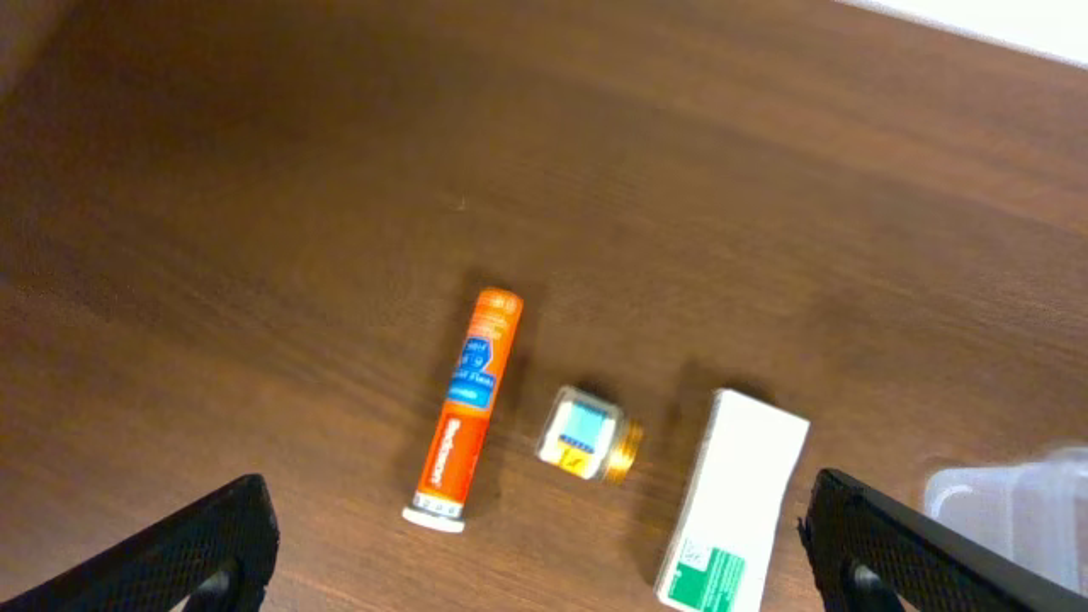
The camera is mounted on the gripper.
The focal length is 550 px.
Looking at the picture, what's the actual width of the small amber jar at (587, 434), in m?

0.051 m wide.

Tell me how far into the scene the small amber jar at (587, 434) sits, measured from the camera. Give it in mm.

Roughly 300 mm.

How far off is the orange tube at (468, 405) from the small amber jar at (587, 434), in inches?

Estimated: 2.7 in.

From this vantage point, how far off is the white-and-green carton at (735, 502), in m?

The white-and-green carton at (735, 502) sits about 0.301 m away.

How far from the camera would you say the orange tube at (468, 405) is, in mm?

315 mm.

